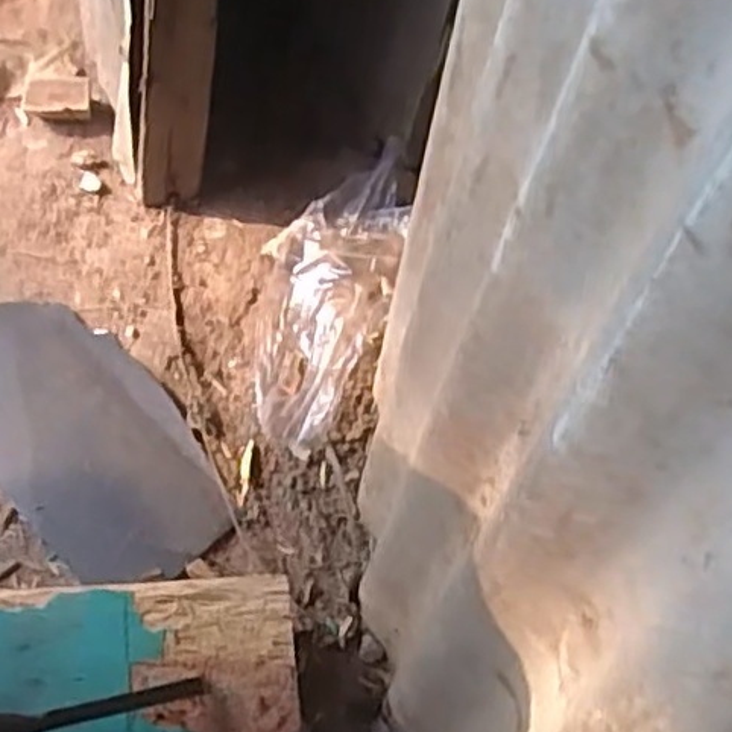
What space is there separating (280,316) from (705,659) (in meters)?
0.529

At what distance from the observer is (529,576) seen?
0.343 meters

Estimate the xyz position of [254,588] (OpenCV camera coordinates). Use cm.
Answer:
(-6.8, 13.2, 55.6)

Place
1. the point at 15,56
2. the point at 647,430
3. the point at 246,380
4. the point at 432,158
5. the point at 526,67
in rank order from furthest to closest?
the point at 15,56 > the point at 246,380 > the point at 432,158 > the point at 526,67 > the point at 647,430

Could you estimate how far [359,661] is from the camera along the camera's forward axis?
617 millimetres

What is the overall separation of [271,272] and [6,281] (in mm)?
204

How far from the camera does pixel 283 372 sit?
711mm

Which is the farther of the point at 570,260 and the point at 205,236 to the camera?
the point at 205,236

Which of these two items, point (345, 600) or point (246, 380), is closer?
point (345, 600)

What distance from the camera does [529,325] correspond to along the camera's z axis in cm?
33.7

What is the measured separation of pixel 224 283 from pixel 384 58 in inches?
9.63

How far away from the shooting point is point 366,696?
60.5cm

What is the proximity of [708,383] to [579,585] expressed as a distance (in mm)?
116

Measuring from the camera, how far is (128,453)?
646 mm

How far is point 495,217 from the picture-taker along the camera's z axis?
0.399 metres

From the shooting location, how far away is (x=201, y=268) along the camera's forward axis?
731 mm

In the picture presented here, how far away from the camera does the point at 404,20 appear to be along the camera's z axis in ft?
2.539

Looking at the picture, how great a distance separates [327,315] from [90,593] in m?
0.284

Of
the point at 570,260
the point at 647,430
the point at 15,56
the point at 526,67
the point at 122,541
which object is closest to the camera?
the point at 647,430

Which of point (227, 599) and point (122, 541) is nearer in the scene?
point (227, 599)

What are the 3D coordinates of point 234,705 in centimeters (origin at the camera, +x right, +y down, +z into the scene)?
(-7.5, 19.0, 52.5)

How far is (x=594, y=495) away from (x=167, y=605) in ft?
1.095

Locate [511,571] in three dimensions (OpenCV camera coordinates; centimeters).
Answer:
(5.1, 7.4, 35.0)
